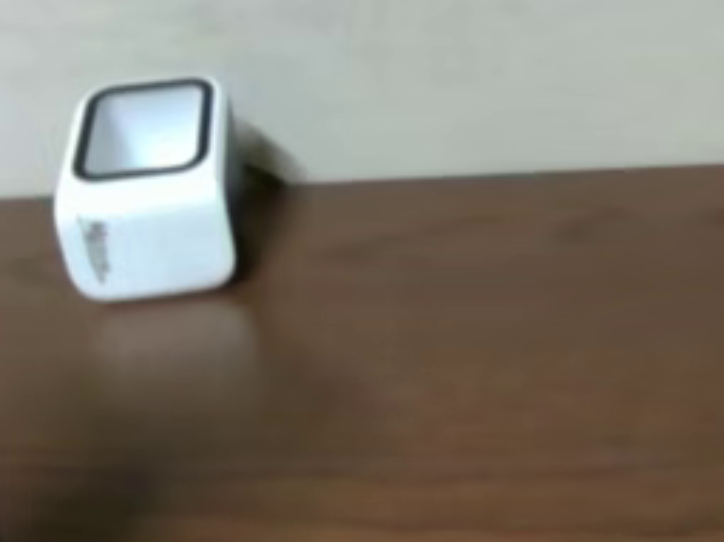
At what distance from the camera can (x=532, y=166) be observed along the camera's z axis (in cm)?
59.8

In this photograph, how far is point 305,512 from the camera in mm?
349

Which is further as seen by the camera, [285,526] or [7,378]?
[7,378]

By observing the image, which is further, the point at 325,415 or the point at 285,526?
the point at 325,415

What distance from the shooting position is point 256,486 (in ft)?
1.207

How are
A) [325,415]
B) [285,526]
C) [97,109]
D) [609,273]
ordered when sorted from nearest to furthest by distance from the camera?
[285,526], [325,415], [609,273], [97,109]

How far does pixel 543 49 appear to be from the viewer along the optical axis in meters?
0.561

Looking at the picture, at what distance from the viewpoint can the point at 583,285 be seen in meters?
0.461

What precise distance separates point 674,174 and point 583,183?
59 mm

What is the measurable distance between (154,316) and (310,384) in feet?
0.385

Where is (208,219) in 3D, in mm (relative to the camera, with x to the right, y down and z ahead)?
(-76, -26, 495)

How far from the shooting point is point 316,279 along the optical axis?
0.510 m

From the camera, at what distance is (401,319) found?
461 millimetres

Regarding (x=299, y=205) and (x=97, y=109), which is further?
(x=299, y=205)

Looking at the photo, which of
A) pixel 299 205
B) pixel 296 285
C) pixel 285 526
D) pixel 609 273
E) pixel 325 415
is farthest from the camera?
pixel 299 205

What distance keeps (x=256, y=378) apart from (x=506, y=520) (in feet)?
0.499

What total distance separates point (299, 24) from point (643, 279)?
0.267 m

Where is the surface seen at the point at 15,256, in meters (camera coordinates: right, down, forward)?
(-0.201, -0.007, 0.590)

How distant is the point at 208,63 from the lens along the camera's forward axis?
60.4 centimetres

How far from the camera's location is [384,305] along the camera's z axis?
1.557 feet

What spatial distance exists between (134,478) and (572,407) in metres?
0.179

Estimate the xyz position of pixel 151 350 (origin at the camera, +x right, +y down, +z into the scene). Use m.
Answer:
(-0.099, 0.039, 0.470)

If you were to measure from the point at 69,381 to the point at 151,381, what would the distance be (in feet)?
0.134
